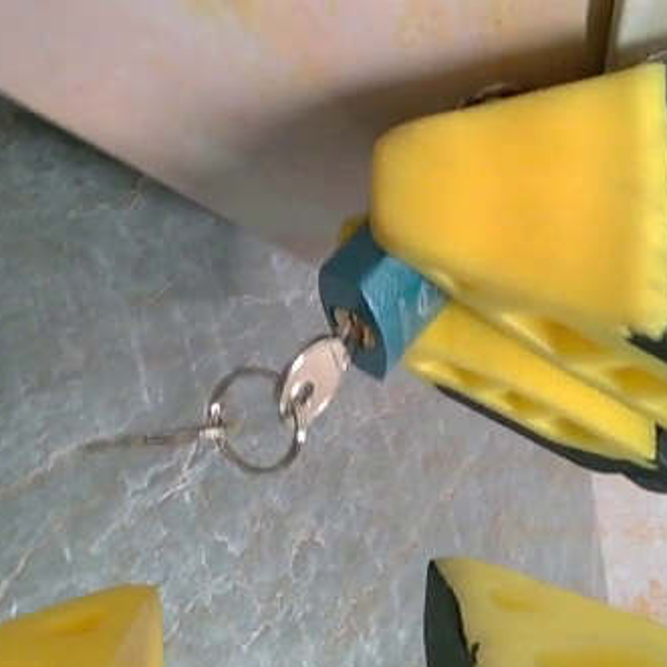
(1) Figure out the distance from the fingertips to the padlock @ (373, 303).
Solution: 0.04m
